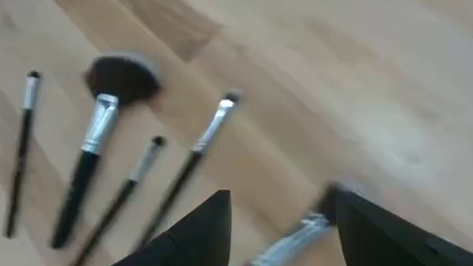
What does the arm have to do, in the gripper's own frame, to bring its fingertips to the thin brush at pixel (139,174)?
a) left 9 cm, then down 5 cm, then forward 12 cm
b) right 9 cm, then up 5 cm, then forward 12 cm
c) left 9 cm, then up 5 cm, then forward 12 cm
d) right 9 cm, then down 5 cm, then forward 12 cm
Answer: a
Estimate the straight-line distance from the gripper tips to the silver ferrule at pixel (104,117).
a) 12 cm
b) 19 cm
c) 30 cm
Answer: b
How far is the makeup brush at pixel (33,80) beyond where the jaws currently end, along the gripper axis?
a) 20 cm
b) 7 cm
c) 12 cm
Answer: a
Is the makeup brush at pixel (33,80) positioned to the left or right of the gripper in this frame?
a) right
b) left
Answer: b
